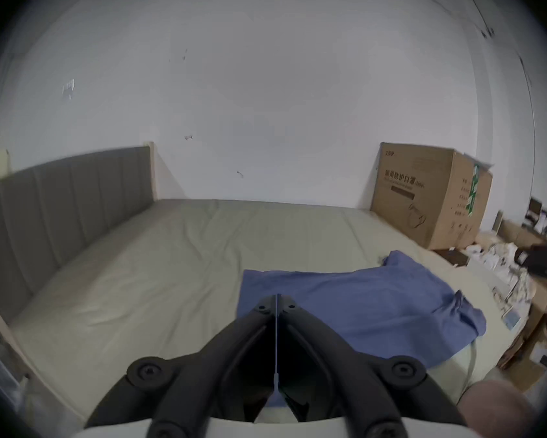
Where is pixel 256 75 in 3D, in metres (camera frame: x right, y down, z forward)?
(-0.106, -0.870, 0.897)

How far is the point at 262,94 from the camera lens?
0.947 m

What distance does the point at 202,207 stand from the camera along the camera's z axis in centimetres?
100.7

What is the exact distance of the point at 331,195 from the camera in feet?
3.951

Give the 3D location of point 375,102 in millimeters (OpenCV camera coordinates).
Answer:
(696, -803, 977)

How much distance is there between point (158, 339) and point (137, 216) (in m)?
0.796

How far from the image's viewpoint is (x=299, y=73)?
904 mm

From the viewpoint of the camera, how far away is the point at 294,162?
3.658ft

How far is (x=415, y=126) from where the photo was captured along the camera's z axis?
103.7 centimetres

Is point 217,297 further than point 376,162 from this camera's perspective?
No

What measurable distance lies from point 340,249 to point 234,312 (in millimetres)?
456

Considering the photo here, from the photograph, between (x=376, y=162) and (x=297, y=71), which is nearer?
(x=297, y=71)

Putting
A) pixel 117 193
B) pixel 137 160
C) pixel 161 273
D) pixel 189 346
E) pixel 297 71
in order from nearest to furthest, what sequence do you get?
pixel 189 346 < pixel 161 273 < pixel 117 193 < pixel 137 160 < pixel 297 71

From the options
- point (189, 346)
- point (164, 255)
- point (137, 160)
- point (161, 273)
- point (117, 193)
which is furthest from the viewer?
point (137, 160)

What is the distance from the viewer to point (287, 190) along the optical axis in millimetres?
1176

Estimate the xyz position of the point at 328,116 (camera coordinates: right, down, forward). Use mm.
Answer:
(342, -642, 1016)

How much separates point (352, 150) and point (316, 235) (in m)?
0.707

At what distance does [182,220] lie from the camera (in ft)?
2.725

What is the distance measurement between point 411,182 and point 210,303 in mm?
1080

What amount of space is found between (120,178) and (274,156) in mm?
872

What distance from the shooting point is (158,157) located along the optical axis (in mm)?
1031

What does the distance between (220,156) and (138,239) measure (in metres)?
0.686
